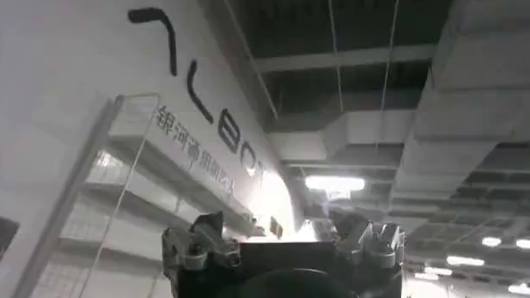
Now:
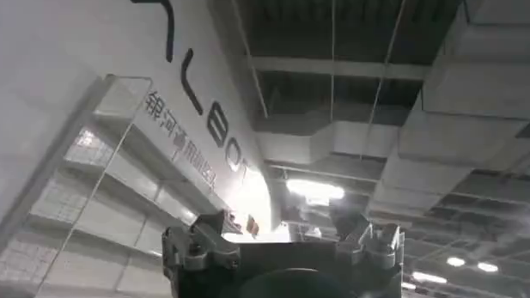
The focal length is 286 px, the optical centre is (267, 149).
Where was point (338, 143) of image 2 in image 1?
[352, 135]
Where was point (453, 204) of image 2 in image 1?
[480, 182]
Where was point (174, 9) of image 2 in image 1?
[174, 24]
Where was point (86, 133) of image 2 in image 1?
[103, 154]
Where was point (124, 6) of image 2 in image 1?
[126, 27]
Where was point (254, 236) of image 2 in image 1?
[279, 237]
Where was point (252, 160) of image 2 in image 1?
[268, 161]
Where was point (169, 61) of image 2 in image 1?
[174, 75]
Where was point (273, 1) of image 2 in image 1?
[269, 2]
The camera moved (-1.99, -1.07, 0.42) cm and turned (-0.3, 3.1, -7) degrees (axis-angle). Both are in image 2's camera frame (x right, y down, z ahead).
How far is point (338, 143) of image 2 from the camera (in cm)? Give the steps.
Same point in image 1: (352, 135)
Lens distortion: small
Corrected for the turn = (352, 135) rotated by (0.3, -3.1, 7) degrees = (337, 143)
Shift in x = 337 − 338 = -1 px, too small to triangulate
Depth by eye ≈ 574.0 cm
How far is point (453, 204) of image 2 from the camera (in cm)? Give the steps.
Same point in image 1: (480, 182)
Lens distortion: small
Corrected for the turn = (480, 182) rotated by (0.3, -3.1, 7) degrees = (452, 203)
Shift in x = 452 − 453 = -1 px, too small to triangulate
Depth by eye ≈ 600.4 cm
